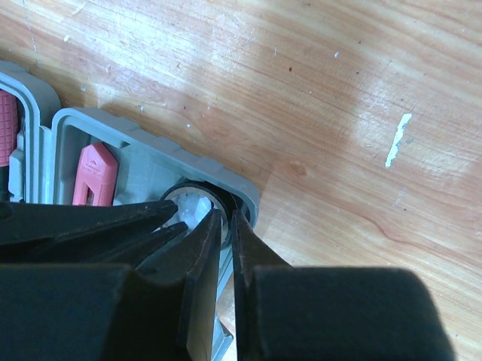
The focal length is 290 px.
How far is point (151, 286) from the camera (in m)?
0.04
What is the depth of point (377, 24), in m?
0.12
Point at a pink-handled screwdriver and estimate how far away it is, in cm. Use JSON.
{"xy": [10, 144], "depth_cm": 18.3}
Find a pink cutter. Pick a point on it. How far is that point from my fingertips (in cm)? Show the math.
Where the fingertips would meet: at (226, 217), depth: about 14.9 cm
Pink cutter: at (96, 178), depth: about 17.4 cm
Ahead = object depth - fingertip depth = 17.4 - 14.9 = 2.5 cm
Right of the fingertips: about -7.9 cm
Down from the fingertips: about -2.0 cm
Straight-line distance = sqrt(ahead^2 + right^2 + down^2) = sqrt(2.5^2 + (-7.9)^2 + (-2.0)^2) = 8.5 cm
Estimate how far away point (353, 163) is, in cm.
14.3
